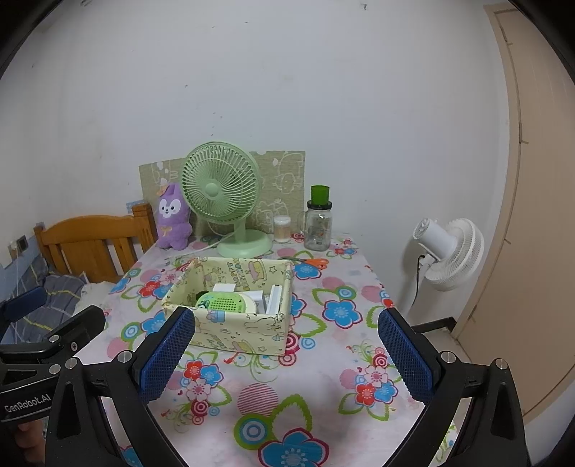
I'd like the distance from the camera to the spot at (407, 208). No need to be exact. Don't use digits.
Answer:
Seventy-six centimetres
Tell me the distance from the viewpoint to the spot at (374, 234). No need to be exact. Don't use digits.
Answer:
Eighty-one centimetres
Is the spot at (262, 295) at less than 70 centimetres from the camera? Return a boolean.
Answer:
True
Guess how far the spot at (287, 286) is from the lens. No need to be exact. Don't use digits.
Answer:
Thirty-five centimetres
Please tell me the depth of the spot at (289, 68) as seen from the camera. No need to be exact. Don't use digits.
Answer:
Fifty-three centimetres
